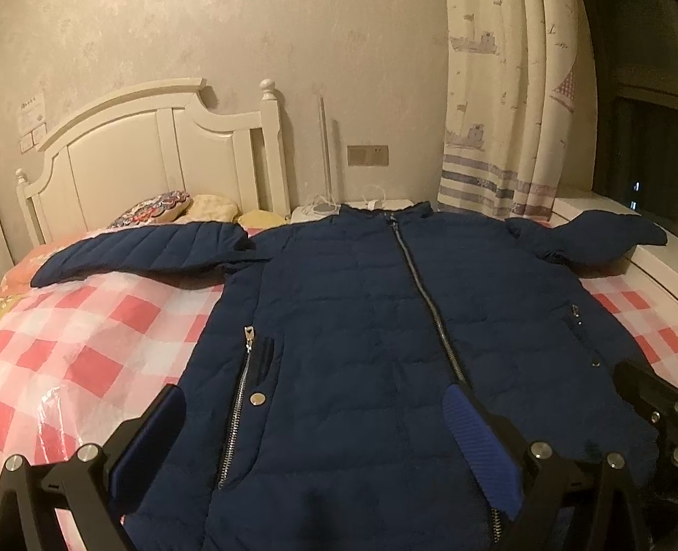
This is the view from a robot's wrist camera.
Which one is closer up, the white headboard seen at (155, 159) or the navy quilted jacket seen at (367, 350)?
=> The navy quilted jacket is closer to the camera.
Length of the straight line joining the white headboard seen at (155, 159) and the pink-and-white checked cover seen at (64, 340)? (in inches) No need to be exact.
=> Looks like 45 inches.
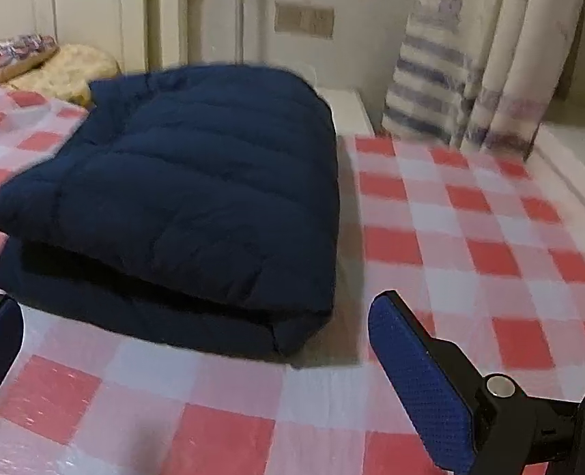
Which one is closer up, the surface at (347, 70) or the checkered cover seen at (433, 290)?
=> The checkered cover seen at (433, 290) is closer to the camera.
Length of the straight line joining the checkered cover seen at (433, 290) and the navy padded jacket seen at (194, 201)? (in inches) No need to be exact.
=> Looks like 9 inches.
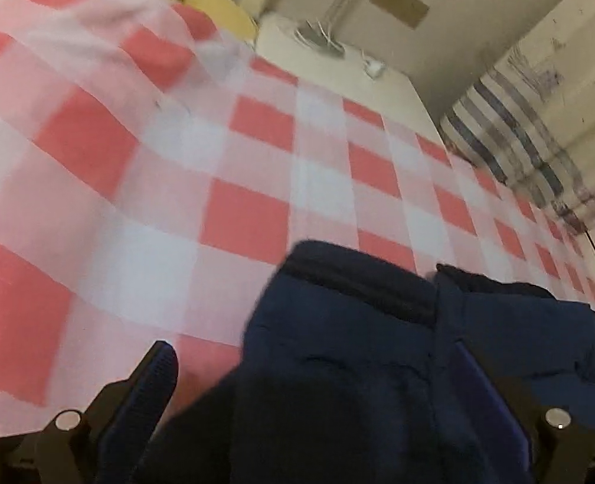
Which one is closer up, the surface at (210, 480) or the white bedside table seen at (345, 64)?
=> The surface at (210, 480) is closer to the camera.
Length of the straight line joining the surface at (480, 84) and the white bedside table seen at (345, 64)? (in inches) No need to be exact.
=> Looks like 15 inches.
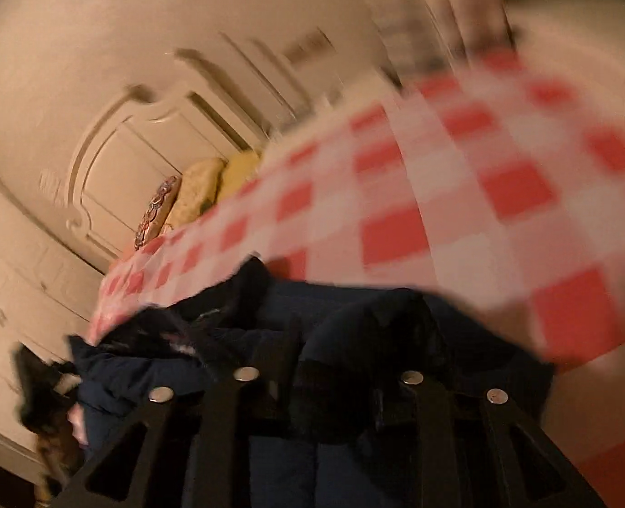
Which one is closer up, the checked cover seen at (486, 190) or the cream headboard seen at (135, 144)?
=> The checked cover is closer to the camera.
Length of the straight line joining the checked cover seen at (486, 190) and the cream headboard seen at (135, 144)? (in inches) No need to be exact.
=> Looks like 54 inches.
